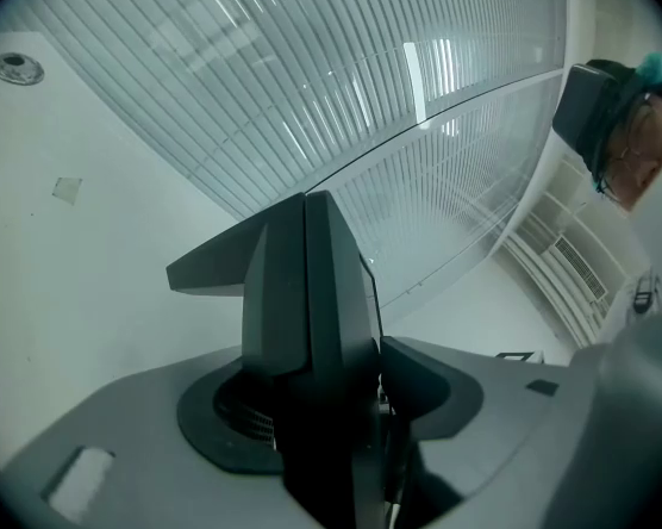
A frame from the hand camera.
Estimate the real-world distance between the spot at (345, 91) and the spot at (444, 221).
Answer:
About 71 cm, straight-line.
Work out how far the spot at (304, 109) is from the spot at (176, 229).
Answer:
27 cm
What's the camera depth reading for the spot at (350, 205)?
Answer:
It's 45 cm away.
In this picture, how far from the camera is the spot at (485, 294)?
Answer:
About 198 cm.
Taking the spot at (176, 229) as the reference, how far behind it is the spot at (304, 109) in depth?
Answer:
Estimated 8 cm.
